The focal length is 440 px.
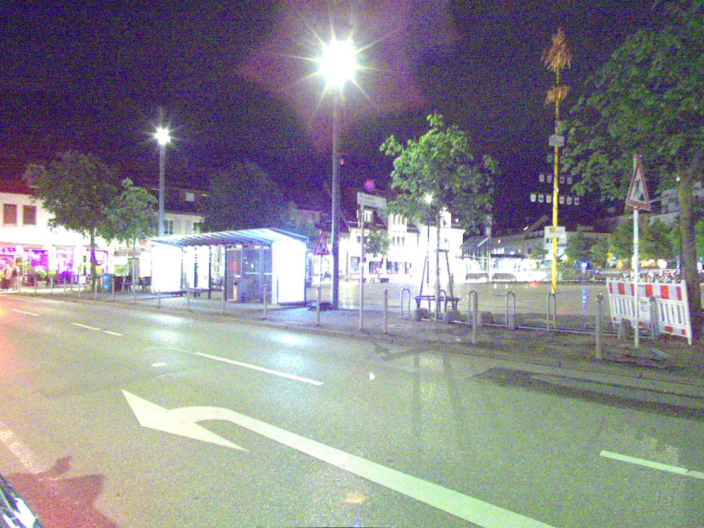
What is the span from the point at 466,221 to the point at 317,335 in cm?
578

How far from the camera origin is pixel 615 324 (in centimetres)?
982

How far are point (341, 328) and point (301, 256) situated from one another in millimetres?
5526

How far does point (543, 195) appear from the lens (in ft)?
75.7

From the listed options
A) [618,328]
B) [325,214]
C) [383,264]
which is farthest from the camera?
[383,264]

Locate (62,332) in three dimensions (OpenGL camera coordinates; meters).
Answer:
(-6.52, -1.50, -9.72)

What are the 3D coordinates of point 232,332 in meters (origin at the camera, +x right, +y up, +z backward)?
(-2.77, -1.54, -10.07)

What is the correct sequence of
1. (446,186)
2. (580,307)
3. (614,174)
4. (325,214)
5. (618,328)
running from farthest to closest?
(325,214), (580,307), (446,186), (618,328), (614,174)

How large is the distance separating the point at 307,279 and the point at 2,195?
1179 inches

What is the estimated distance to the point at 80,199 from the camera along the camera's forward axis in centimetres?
2498

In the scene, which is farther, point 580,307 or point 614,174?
point 580,307

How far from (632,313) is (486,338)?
130 inches

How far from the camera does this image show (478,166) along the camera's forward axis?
39.2ft

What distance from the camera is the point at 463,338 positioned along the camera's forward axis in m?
8.65

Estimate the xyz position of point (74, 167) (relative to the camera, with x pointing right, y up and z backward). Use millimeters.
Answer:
(-16484, 5554, -25673)

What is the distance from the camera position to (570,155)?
28.1 ft

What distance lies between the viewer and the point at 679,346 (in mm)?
7617

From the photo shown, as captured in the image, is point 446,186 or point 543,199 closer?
point 446,186

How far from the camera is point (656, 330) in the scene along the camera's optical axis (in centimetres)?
885

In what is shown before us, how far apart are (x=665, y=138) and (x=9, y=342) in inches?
498

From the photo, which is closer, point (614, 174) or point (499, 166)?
point (614, 174)

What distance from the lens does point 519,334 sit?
909cm

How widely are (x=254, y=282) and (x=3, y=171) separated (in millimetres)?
28230
